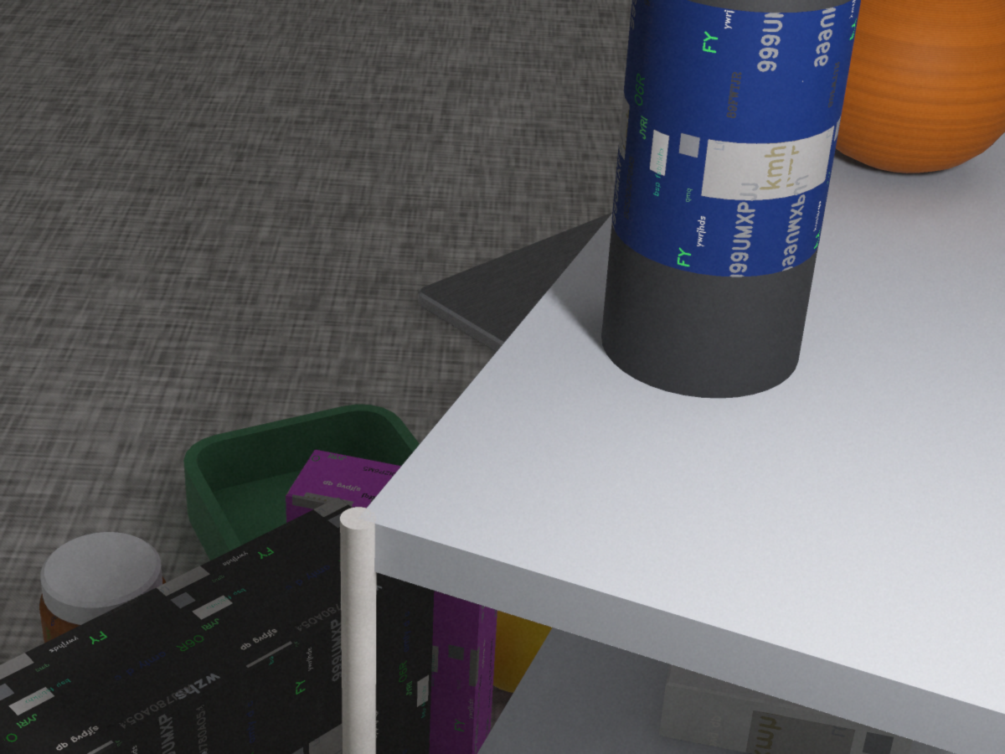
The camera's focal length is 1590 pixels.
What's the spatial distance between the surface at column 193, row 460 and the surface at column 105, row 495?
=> 0.072 meters
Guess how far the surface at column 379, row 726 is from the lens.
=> 0.637 meters
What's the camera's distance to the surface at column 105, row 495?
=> 0.983 meters
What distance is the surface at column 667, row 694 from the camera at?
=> 0.564 meters
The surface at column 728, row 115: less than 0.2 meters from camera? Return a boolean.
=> False
